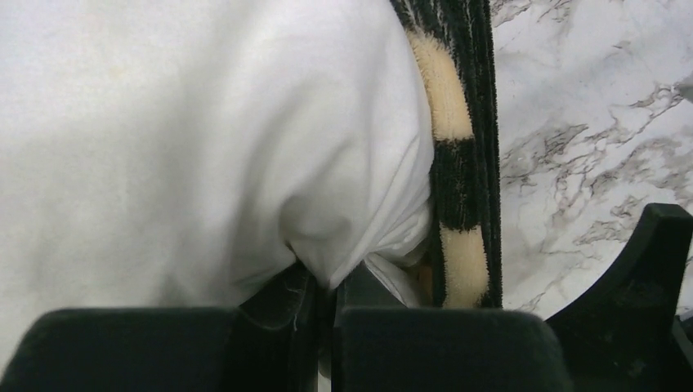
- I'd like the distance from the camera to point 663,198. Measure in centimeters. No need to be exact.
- 31 centimeters.
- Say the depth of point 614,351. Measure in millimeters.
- 144 millimeters.
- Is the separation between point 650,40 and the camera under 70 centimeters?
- Yes.
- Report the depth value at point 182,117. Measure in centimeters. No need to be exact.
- 10 centimeters.
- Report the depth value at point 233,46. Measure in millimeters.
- 108 millimeters.
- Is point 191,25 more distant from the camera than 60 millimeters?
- Yes.
